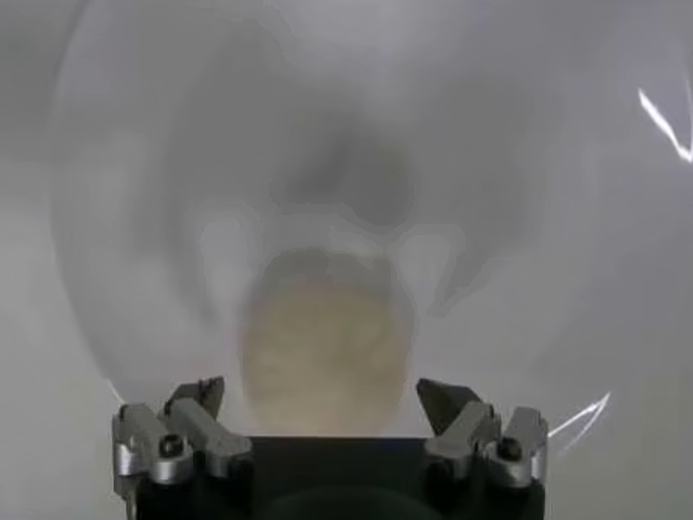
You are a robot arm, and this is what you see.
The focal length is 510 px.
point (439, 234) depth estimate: 28 centimetres
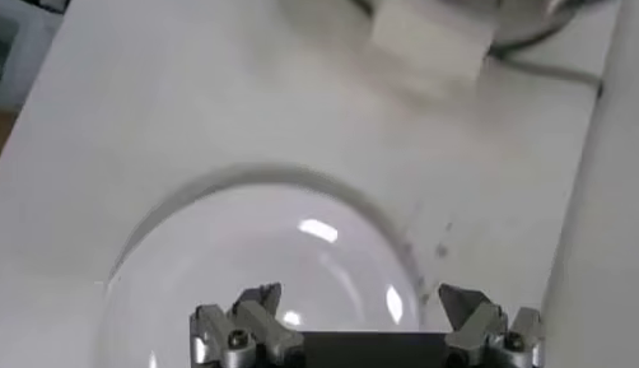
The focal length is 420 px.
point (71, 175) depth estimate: 41 centimetres
